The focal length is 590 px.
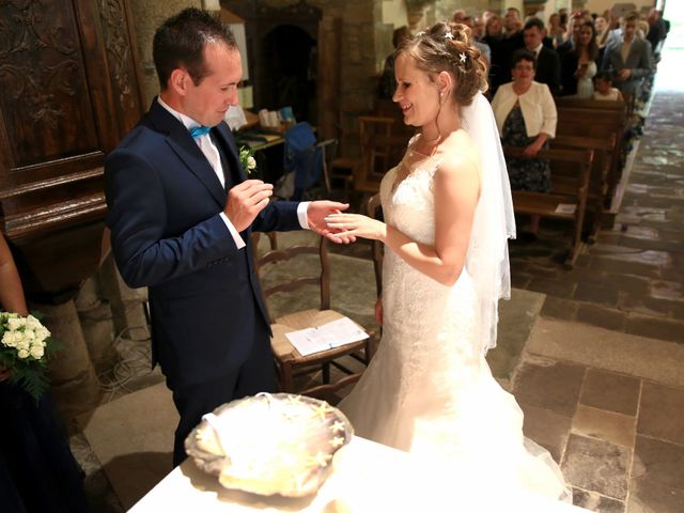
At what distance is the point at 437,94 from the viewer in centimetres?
202

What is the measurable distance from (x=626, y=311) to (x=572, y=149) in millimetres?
1926

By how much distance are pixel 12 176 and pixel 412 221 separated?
5.21 feet

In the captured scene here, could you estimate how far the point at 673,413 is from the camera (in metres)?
3.06

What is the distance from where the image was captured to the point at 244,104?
6855 millimetres

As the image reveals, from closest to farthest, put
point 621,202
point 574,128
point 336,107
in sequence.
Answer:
point 574,128 < point 621,202 < point 336,107

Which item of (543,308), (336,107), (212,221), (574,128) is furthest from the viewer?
(336,107)

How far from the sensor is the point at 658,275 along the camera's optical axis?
4746 mm

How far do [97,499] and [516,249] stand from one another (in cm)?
399

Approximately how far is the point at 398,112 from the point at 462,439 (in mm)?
4778

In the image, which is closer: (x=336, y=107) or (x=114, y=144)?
(x=114, y=144)

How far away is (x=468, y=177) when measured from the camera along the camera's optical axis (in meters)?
1.96

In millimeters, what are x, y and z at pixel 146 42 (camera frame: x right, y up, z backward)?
(-1087, 1194, -3291)

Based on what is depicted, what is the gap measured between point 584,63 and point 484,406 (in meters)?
6.13

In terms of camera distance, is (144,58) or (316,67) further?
(316,67)

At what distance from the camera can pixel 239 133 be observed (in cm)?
661

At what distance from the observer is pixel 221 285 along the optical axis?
1.86 m

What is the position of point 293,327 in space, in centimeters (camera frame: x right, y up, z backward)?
(-24, -35, -294)

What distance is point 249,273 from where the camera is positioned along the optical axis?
197 cm

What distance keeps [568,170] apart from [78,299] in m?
4.41

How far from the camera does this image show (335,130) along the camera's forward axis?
7898mm

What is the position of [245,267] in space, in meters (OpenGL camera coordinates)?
(-0.32, -0.04, -1.95)

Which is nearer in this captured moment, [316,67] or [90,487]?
[90,487]
